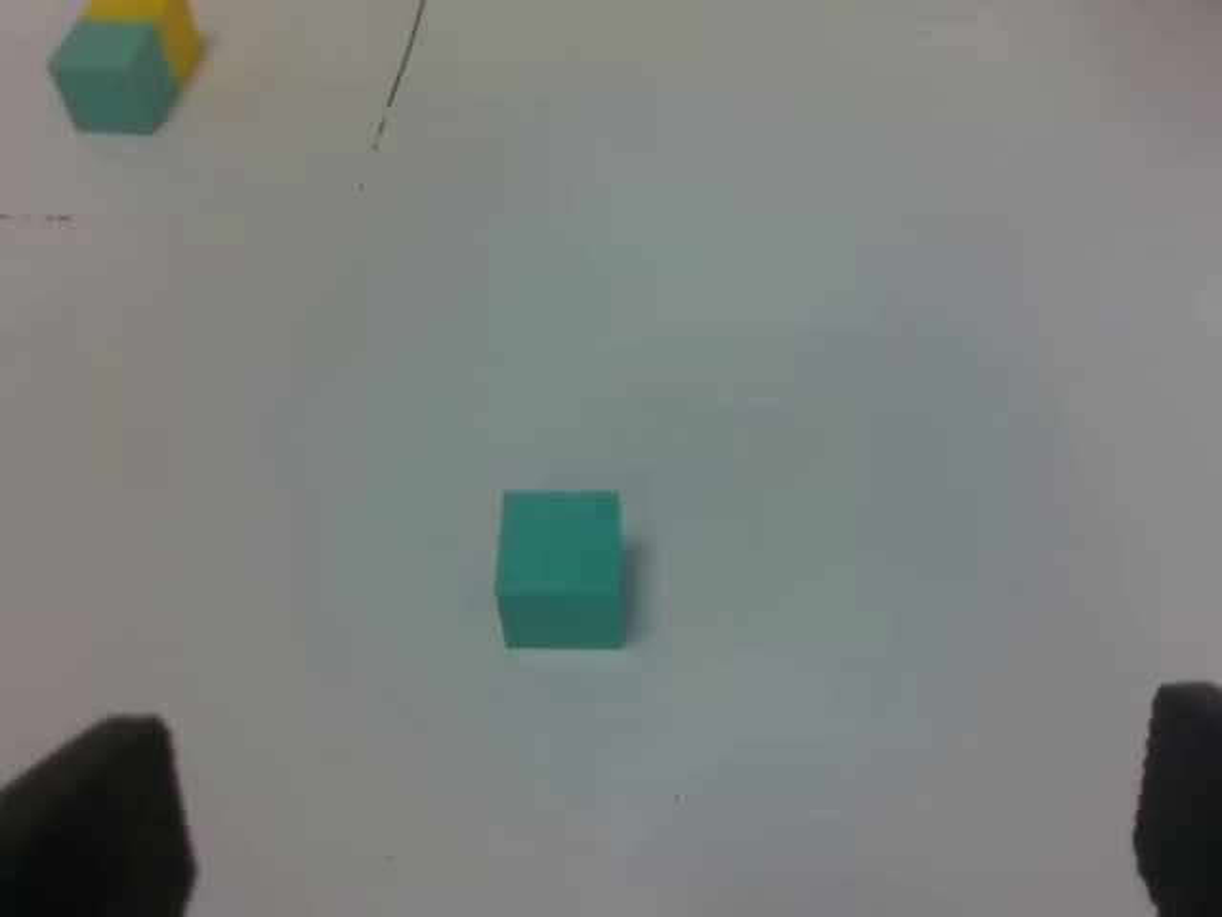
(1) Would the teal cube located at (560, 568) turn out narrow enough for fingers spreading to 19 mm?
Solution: No
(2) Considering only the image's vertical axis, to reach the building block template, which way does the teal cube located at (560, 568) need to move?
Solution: up
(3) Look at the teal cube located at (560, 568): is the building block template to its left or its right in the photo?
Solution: left
